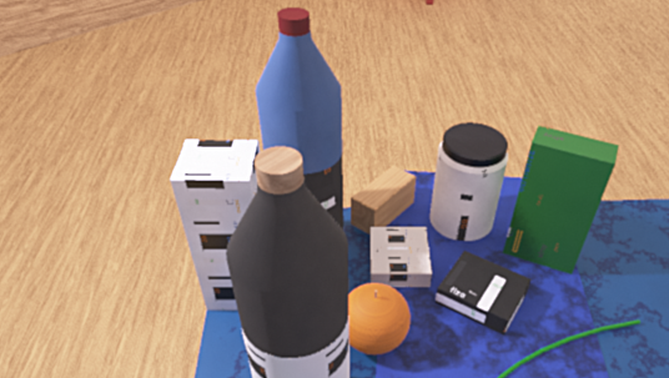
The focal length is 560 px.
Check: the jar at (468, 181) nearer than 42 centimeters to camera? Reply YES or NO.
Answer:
NO.
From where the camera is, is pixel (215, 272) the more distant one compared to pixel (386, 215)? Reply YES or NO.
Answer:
NO.
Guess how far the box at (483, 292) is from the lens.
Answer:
Approximately 63.3 centimeters.
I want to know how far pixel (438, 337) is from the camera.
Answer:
Approximately 62.0 centimeters.
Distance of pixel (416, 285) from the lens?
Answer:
Approximately 67.6 centimeters.
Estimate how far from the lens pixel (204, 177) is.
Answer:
Approximately 54.4 centimeters.
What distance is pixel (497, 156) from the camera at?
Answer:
Approximately 65.7 centimeters.
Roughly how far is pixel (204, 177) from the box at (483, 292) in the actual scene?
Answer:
Approximately 33.6 centimeters.
